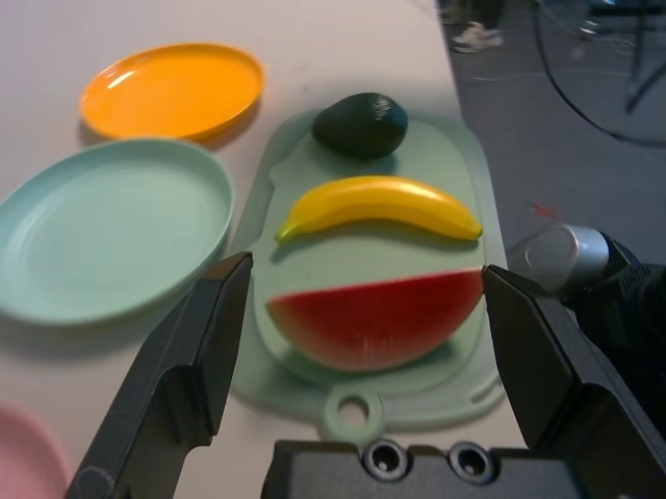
**checking depth order, the dark green toy avocado at (364, 127) or the glossy bright yellow round plate at (185, 90) nearer the camera? Return JSON.**
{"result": "dark green toy avocado"}

**Which is closest to the camera between the banana at (373, 197) and the watermelon at (370, 326)? Return JSON.**
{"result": "watermelon"}

**What's the overall length of the watermelon at (370, 326), in millimetres? Return JSON.**
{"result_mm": 104}

